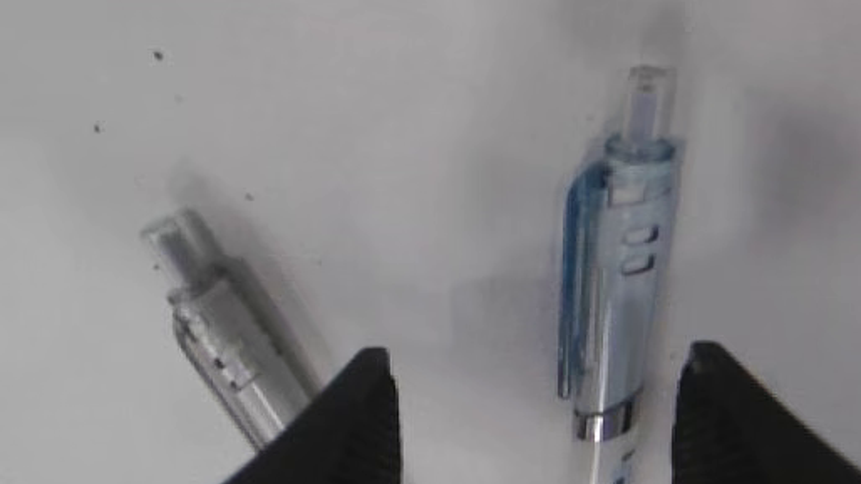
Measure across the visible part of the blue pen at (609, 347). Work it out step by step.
Real span ≈ 1.5 cm
Edges: (558, 340), (649, 354)
Span in pixels = √((649 − 558)² + (354 − 340)²) = 92 px
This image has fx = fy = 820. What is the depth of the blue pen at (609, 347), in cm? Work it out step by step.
Depth = focal length × real span ÷ span in pixels = 820 × 1.5 ÷ 92 = 13.4 cm
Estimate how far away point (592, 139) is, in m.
0.128
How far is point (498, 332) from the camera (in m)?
0.144
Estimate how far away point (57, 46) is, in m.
0.130
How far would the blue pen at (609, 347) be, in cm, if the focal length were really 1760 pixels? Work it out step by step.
Depth = focal length × real span ÷ span in pixels = 1760 × 1.5 ÷ 92 = 28.7 cm
